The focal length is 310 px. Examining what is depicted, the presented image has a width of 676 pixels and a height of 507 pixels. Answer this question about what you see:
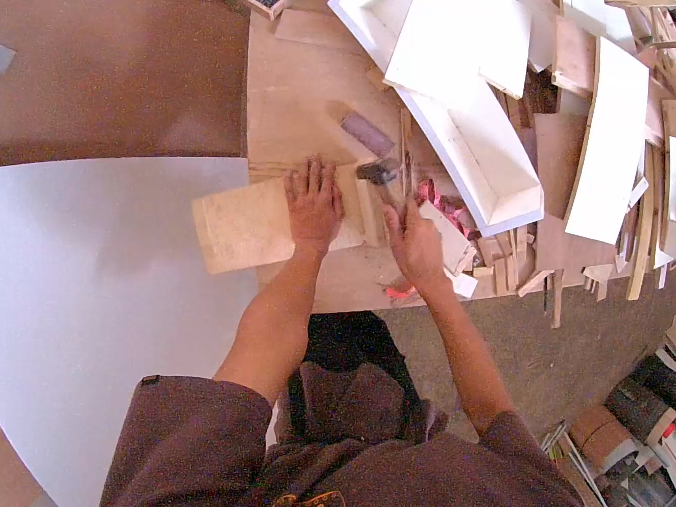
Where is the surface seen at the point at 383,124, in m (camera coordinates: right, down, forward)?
(0.086, -0.249, 0.563)

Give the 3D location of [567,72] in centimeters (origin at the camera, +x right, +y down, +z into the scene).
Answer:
(43.8, -35.5, 40.5)

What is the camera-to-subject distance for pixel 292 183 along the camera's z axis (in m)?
0.547

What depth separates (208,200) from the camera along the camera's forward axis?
551 mm

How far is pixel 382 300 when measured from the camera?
0.621 metres

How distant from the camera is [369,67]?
538mm

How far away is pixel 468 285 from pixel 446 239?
0.380ft

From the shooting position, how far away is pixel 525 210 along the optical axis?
1.530 feet

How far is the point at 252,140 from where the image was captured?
0.559 meters

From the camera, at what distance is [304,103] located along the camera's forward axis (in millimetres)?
549

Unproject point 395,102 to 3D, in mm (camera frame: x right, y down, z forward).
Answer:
(111, -296, 558)

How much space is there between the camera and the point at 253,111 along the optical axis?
54.9 cm

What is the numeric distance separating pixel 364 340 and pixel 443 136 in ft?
1.272

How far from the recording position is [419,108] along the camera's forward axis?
0.460 meters
